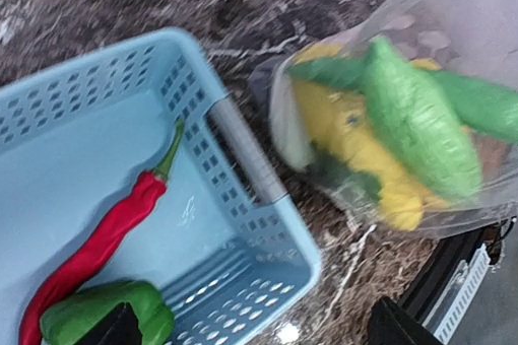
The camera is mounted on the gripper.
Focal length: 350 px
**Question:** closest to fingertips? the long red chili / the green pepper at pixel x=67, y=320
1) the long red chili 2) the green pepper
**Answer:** 2

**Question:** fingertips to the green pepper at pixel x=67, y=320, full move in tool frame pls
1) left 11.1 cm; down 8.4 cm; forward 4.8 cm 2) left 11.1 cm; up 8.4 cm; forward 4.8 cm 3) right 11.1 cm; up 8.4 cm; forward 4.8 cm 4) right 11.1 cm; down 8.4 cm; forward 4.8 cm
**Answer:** 1

